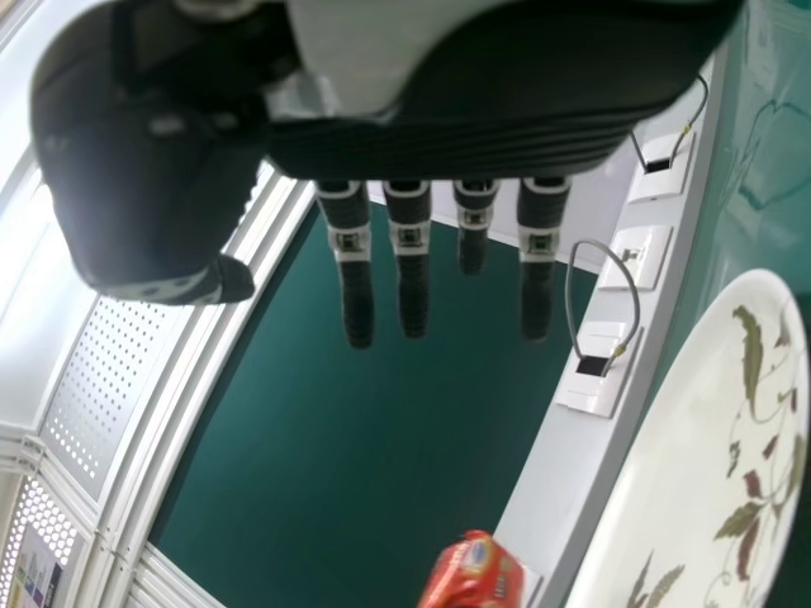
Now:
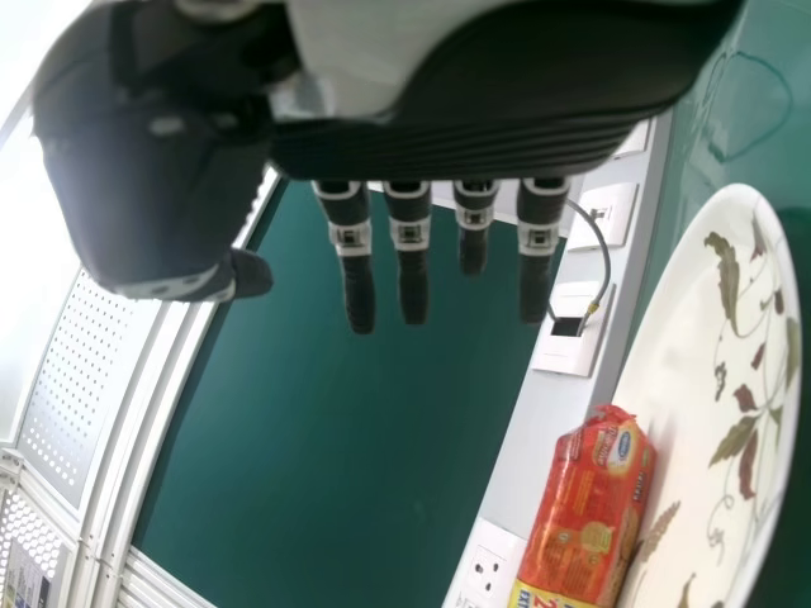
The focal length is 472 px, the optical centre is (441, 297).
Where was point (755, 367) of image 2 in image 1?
[766, 457]
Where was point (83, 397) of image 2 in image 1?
[109, 392]
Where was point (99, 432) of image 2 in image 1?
[123, 429]
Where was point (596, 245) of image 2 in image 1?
[626, 286]
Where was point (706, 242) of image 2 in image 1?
[734, 314]
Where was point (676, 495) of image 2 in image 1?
[681, 558]
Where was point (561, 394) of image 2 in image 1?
[582, 432]
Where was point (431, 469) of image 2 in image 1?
[449, 493]
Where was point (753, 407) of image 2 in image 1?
[759, 495]
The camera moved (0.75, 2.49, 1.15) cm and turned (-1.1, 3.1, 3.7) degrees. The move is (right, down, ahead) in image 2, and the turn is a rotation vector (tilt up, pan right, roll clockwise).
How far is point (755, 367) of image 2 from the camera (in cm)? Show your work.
In image 1: (766, 457)
Lens distortion: too large to triangulate
Depth ~ 14.4 cm
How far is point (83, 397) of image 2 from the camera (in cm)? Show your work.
In image 1: (109, 392)
Lens distortion: too large to triangulate
Depth ~ 73.7 cm
